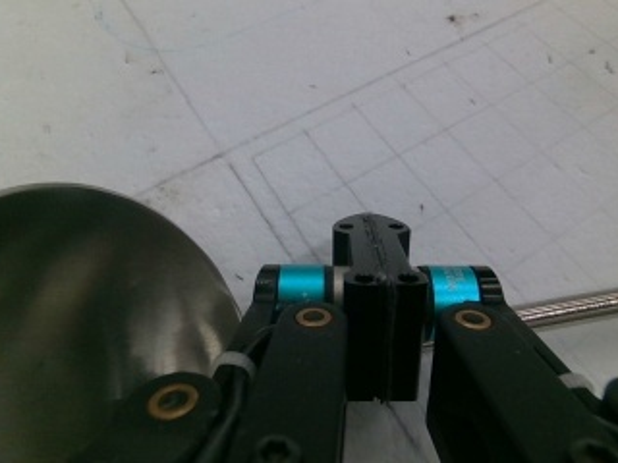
1. Along the optical axis, what's the offset from the surface at 452,427 to the surface at 599,37? A rough figure will do.
9 centimeters
2. The surface at 31,116 — depth? A rough figure will do.
15 centimeters
3. Figure out whether the surface at 466,134 or the surface at 257,332 is nearer the camera.
The surface at 257,332
4. The surface at 615,236 is how far from the camera? A rough figure will do.
12 centimeters
5. From where this photo was taken, how far away is the surface at 344,213? A rough figure will do.
12 centimeters
